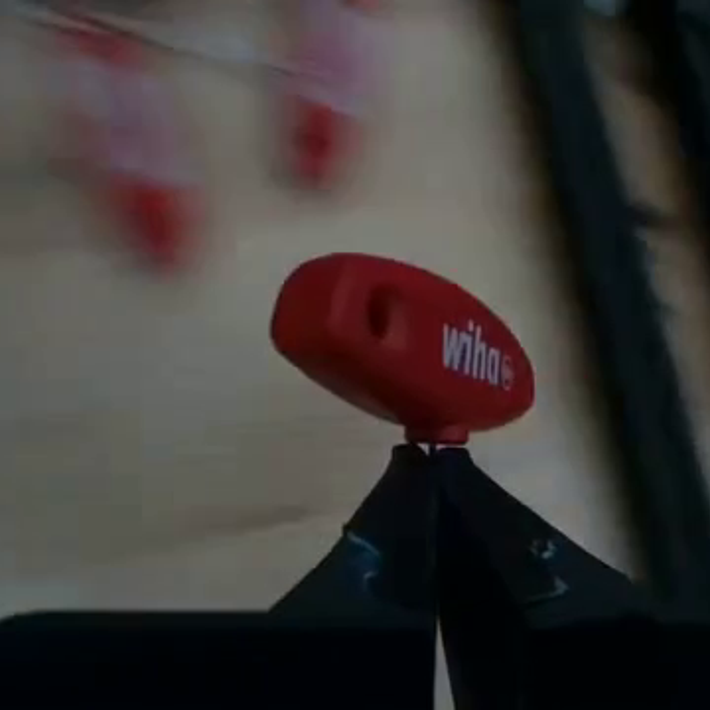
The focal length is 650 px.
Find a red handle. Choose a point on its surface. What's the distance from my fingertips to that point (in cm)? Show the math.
Where the fingertips would meet: at (434, 469), depth ~ 10.9 cm
Red handle: at (387, 334), depth ~ 10.4 cm
Forward = object depth - fingertip depth = 10.4 - 10.9 = -0.5 cm
Right of the fingertips ~ -0.8 cm
Down from the fingertips ~ -2.3 cm
Total distance = sqrt(forward**2 + right**2 + down**2) = sqrt((-0.5)**2 + (-0.8)**2 + (-2.3)**2) = 2.5 cm
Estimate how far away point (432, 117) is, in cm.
20.3
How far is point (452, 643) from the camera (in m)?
0.085
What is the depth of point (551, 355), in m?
0.198
